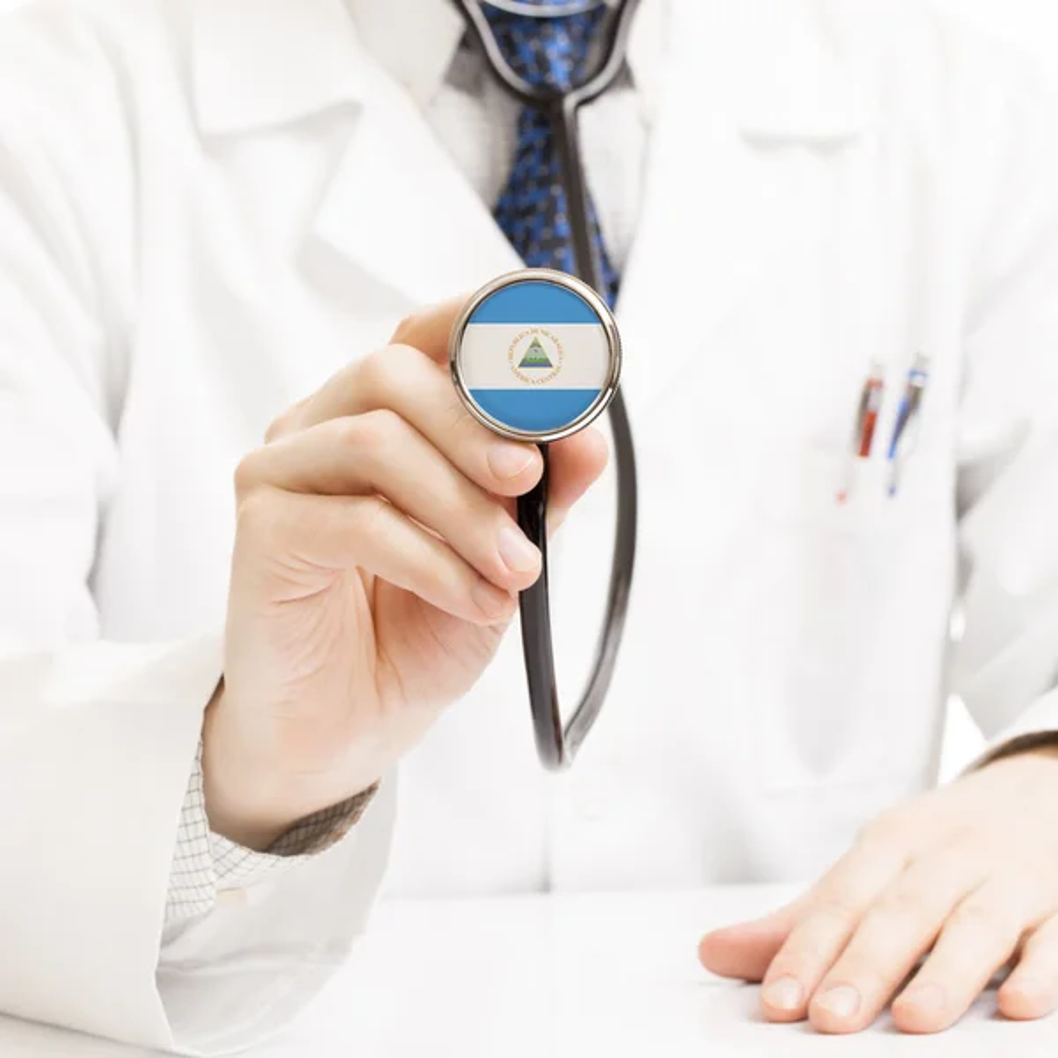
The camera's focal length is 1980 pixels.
Give me the range from the camera to the red pen @ 864,424. Measure in centimetres. Use a full sentence.
Answer: The camera is separated from the red pen @ 864,424 by 114.3 cm.
The lab coat lapel @ 408,205: how wide? Measure in centimetres. Use a full sentence.
Answer: The lab coat lapel @ 408,205 is roughly 8.3 cm across.
the pen in pocket @ 907,422 how wide
Measure in centimetres. Use a full sentence.
Answer: The true width of the pen in pocket @ 907,422 is 1.3 cm.
Estimate how far from the lens the lab coat lapel @ 408,205 is. Measure in centimetres. Use a full sentence.
Answer: From the lens, the lab coat lapel @ 408,205 is about 110.9 cm away.
Any idea how wide the red pen @ 864,424 is? Measure in centimetres. Use a full sentence.
Answer: To grasp the red pen @ 864,424, the gripper must open about 1.3 cm.
Compare the pen in pocket @ 907,422 with the checkered shirt cuff: which one is closer to the camera? Use a full sentence.
Answer: The pen in pocket @ 907,422 and the checkered shirt cuff differ in depth, and the closer of them is the checkered shirt cuff.
